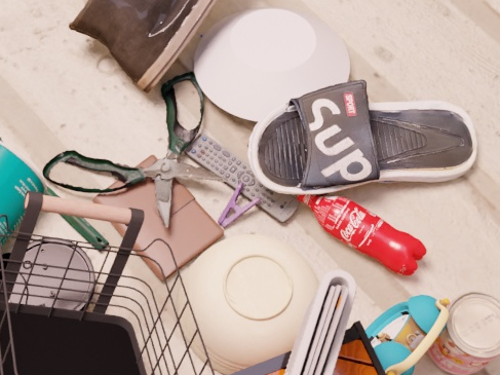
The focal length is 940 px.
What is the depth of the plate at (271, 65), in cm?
104.3
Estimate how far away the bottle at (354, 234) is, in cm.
97.9
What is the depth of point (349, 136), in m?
0.950
